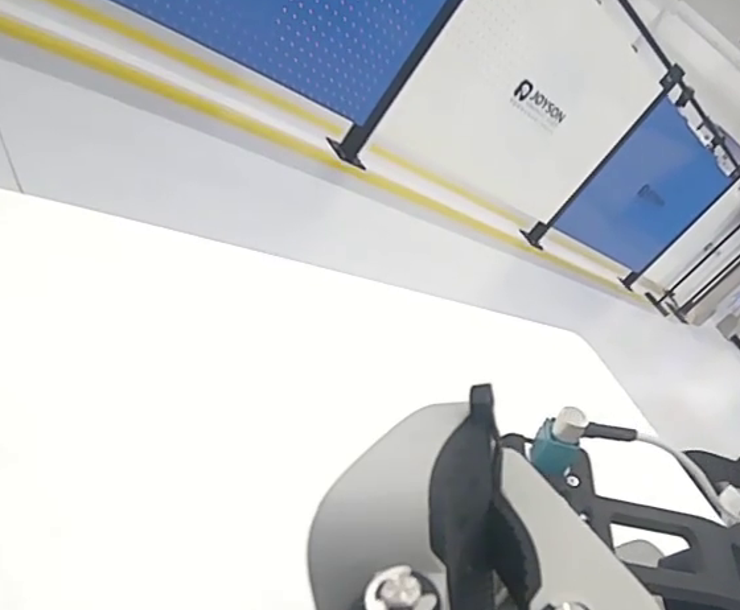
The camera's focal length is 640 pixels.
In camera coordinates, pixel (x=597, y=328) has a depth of 336 centimetres.
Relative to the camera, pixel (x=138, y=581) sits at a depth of 24 centimetres.
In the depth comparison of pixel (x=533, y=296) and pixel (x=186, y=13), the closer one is pixel (x=186, y=13).
